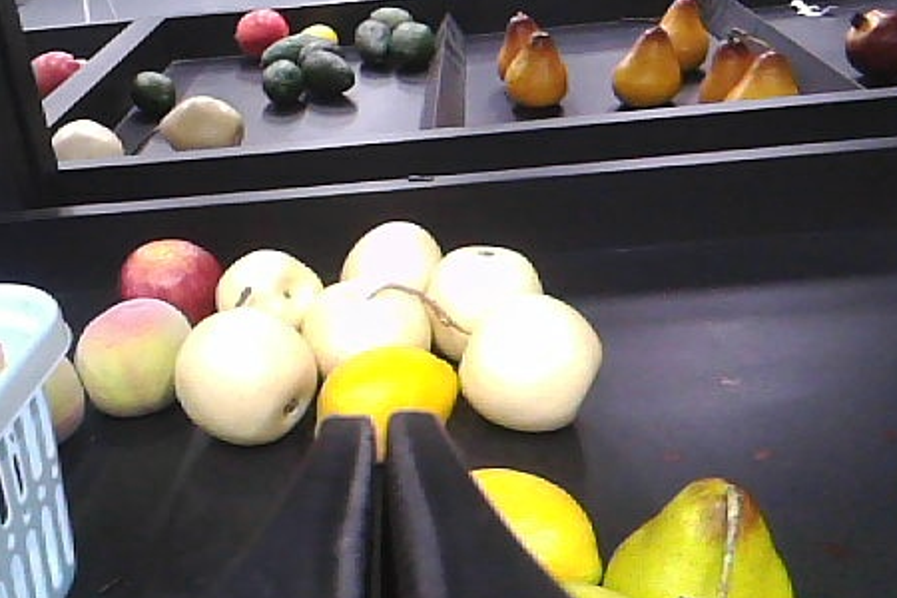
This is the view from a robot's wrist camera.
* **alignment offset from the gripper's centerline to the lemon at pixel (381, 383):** right 0.8 cm, down 20.4 cm
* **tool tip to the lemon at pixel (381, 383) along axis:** 38.8 cm
